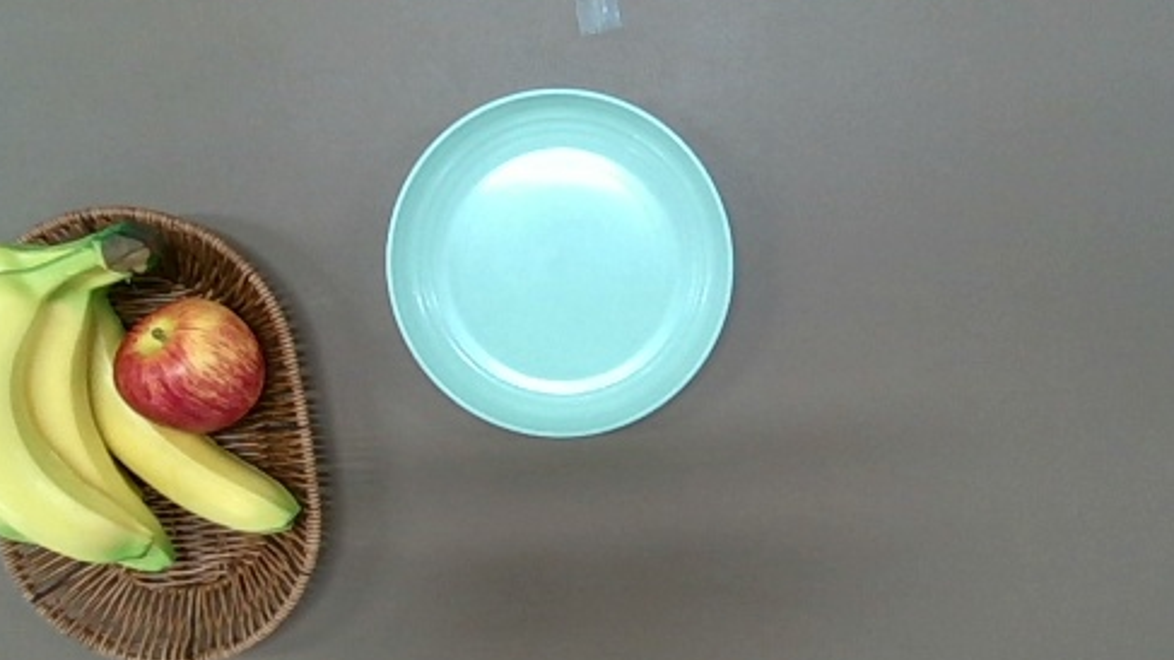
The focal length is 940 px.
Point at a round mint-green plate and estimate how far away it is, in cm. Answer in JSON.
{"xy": [558, 254], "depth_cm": 55.2}
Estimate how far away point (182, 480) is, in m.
0.534
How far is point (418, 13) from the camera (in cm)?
54.1
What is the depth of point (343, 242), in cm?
56.1
